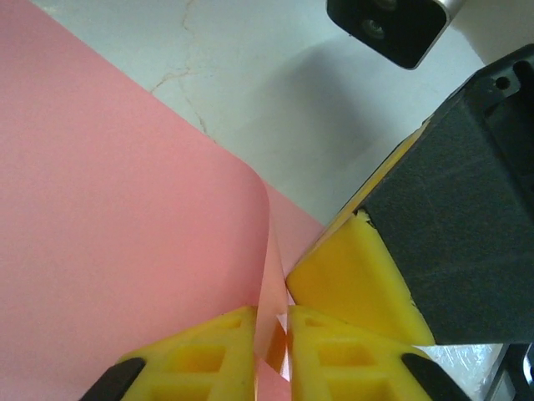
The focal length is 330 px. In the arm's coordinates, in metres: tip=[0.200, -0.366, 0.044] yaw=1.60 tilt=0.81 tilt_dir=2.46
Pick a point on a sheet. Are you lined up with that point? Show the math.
Sheet: pixel (126, 210)
Going straight down, the gripper lands at: (229, 307)
Error right in the image ~ -0.036 m
Error up in the image ~ 0.033 m
Image right, in the arm's axes = (cos(yaw), sin(yaw)) = (cos(1.60), sin(1.60)) = (-0.029, 1.000)
Image up, in the arm's axes = (-sin(yaw), cos(yaw)) = (-1.000, -0.029)
Move = error right * image right + error up * image up = -0.036 * (-0.029, 1.000) + 0.033 * (-1.000, -0.029) = (-0.032, -0.037) m
Goal = tip + move = (0.200, -0.366) + (-0.032, -0.037) = (0.168, -0.403) m
Distance to move = sqrt((-0.032)**2 + (-0.037)**2) = 0.049 m
Lined up (within 0.02 m)? 0.049 >= 0.02, so no
